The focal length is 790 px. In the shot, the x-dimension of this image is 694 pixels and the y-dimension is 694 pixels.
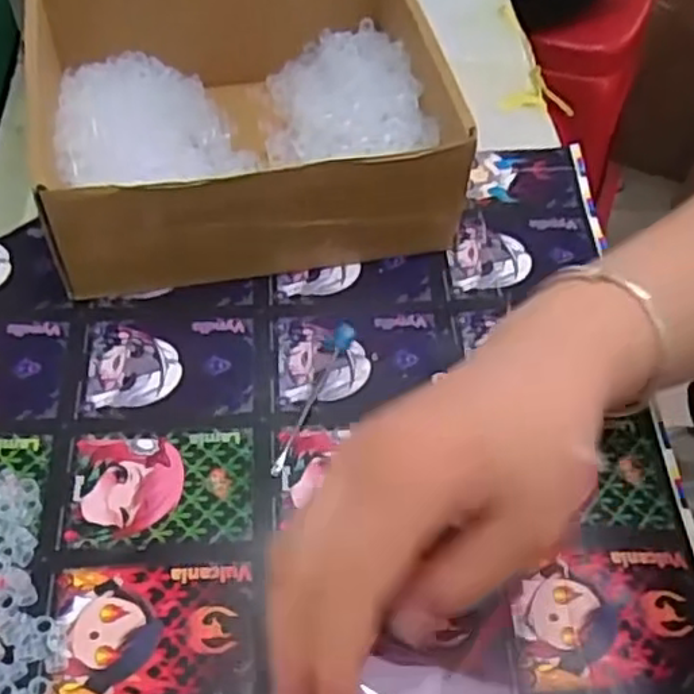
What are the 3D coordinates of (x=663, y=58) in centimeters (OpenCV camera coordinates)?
(51.0, -46.0, 138.3)

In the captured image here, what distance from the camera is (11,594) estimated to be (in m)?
0.30

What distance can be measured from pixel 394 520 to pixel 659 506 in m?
0.17

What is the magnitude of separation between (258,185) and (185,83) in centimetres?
16.0

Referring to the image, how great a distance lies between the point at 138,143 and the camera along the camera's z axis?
1.426 ft

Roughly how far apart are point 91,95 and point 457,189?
0.21 metres

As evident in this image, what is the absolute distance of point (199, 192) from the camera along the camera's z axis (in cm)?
36.6

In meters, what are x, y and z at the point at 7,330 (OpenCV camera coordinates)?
(-0.169, -0.008, 0.389)

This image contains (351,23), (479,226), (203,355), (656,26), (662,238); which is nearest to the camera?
(662,238)

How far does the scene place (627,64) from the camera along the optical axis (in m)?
1.07

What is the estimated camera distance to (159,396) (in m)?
0.37

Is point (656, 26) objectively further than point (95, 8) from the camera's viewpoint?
Yes

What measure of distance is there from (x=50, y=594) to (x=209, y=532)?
0.226 feet

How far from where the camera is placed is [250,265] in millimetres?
414

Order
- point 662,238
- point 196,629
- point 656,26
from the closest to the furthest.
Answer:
1. point 196,629
2. point 662,238
3. point 656,26

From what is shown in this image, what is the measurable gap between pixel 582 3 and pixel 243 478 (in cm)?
91.1

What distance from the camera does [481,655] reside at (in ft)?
1.00

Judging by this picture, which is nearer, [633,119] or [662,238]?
[662,238]

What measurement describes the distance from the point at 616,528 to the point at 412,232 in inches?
7.02

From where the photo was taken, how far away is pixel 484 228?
0.45 meters

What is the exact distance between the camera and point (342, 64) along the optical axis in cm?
49.0

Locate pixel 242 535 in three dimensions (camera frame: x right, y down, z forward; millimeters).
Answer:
(-45, 80, 328)

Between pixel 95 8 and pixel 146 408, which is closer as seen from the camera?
pixel 146 408
